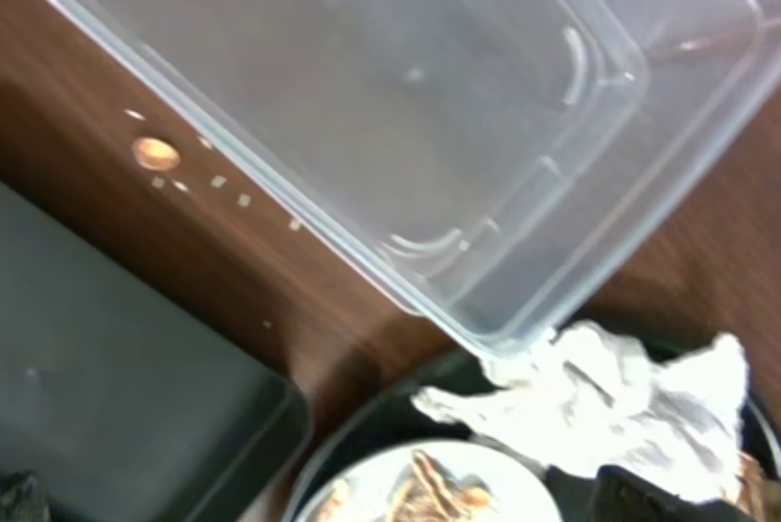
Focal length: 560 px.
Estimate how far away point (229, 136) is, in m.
0.29
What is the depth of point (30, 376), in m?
0.32
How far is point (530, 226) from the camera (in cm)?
31.8
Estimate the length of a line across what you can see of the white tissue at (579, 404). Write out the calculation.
True size ≈ 20.1 cm
Edge pixels: (425, 389), (738, 421)
Size in pixels = √((738 − 425)² + (421 − 389)²) = 315 px
